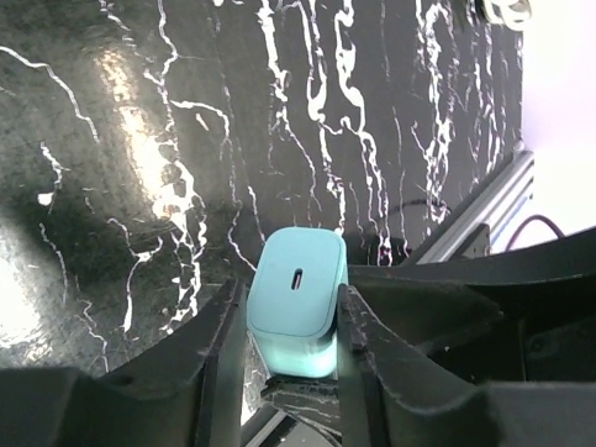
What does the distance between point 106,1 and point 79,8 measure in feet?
0.044

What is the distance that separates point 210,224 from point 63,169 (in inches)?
3.48

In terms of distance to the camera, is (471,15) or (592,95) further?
(592,95)

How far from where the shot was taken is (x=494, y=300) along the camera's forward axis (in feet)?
0.593

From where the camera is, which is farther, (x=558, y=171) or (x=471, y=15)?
(x=558, y=171)

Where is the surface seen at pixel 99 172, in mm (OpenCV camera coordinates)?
(-91, -23, 221)

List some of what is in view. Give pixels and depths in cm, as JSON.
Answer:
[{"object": "plug", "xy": [298, 303], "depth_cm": 14.6}]

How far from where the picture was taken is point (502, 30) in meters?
0.572

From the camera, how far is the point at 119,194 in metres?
0.230

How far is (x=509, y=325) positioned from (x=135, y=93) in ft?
0.636

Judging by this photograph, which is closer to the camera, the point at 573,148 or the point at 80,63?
the point at 80,63

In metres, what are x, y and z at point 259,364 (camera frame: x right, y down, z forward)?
(-0.026, 0.097, 0.328)

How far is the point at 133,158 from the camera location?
0.233 m

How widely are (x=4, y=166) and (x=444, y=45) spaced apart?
40.4 centimetres

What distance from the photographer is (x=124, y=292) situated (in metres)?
0.240

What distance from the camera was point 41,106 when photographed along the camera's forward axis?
0.648ft

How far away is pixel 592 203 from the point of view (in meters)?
0.727

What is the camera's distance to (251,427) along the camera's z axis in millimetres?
338
